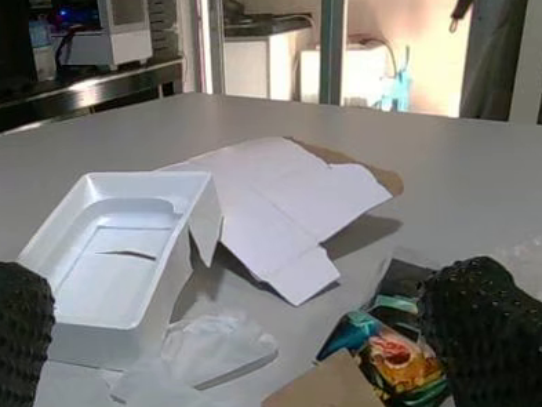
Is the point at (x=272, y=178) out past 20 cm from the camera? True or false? True.
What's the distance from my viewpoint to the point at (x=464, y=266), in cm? 10 cm.
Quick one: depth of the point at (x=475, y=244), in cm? 40 cm.
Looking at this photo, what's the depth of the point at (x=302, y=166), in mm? 432 mm.
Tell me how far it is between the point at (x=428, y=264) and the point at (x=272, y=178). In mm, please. 125 mm.
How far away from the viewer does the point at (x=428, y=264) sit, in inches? 15 in.
